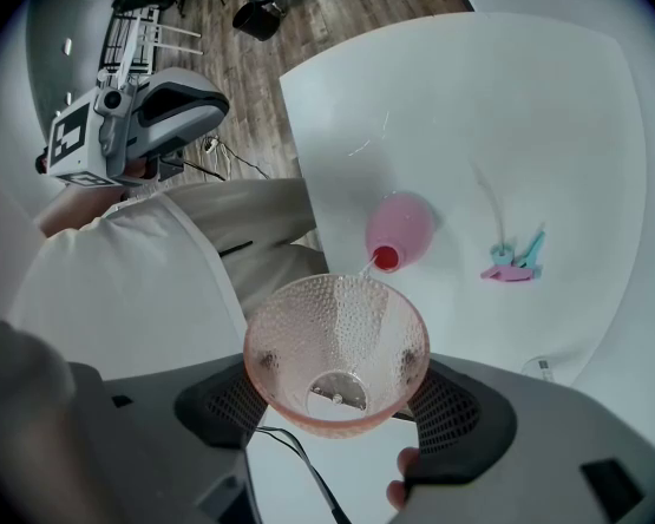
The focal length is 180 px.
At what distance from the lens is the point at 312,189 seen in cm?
29.9

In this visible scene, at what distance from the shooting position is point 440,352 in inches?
11.97

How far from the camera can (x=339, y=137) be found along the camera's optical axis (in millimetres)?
242

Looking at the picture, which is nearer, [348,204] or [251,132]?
[348,204]

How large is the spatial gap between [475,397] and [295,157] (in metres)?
1.334

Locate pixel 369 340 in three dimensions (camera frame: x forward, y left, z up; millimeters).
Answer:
(99, -25, -47)

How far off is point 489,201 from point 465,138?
8.7 cm

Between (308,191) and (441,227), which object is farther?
(308,191)

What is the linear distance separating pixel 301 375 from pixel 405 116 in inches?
12.05

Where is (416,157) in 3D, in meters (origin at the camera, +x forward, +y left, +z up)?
(0.206, -0.117, 0.142)

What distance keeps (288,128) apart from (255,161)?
0.398 meters

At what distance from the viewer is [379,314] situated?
93 millimetres

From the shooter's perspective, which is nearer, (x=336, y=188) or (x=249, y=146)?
(x=336, y=188)

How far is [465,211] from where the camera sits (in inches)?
7.89

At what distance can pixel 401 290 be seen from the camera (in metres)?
0.296

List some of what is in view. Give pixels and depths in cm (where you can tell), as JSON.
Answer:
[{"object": "bench", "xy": [496, 109]}, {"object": "pink container", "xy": [400, 229], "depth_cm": 14.1}, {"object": "cup", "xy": [336, 326], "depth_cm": 10.2}]

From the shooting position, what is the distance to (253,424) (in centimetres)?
6.5

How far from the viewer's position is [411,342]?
2.92 inches
